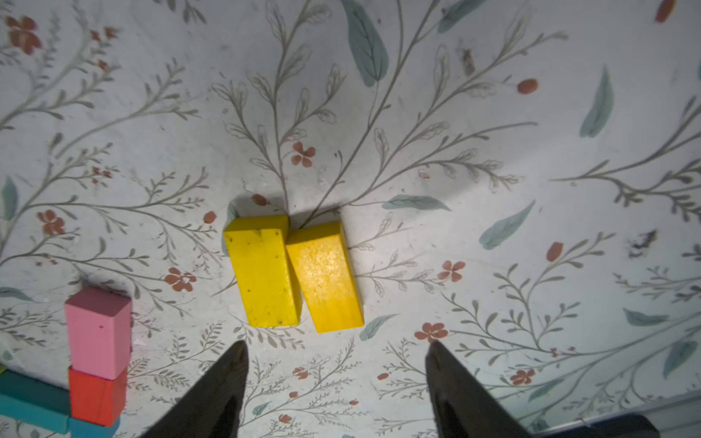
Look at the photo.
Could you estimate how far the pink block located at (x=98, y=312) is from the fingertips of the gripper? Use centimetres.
15.5 cm
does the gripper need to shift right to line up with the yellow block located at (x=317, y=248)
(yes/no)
No
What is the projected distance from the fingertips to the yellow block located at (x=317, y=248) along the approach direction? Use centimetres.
4.2 cm
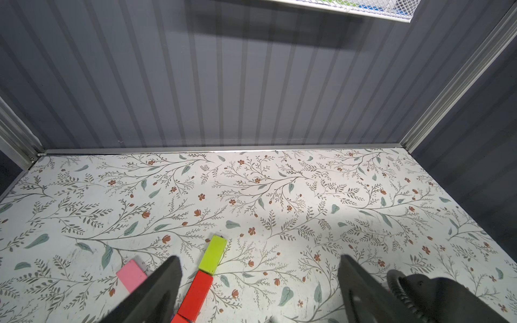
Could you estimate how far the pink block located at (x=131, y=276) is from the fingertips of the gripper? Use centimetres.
32.0 cm
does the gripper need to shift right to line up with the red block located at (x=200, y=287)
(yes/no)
No
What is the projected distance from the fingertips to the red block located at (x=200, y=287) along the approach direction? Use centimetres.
11.7 cm
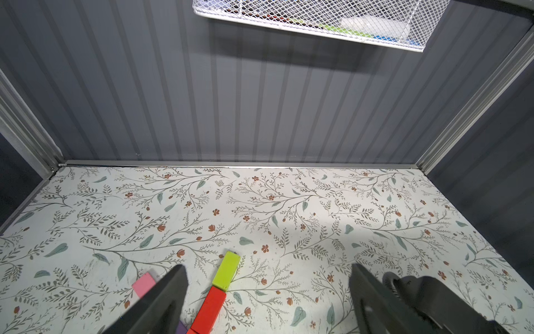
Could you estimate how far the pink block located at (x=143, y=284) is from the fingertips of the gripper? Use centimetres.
33.5 cm
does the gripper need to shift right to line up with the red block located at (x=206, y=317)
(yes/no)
No
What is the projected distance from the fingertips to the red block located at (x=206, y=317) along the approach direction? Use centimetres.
10.2 cm
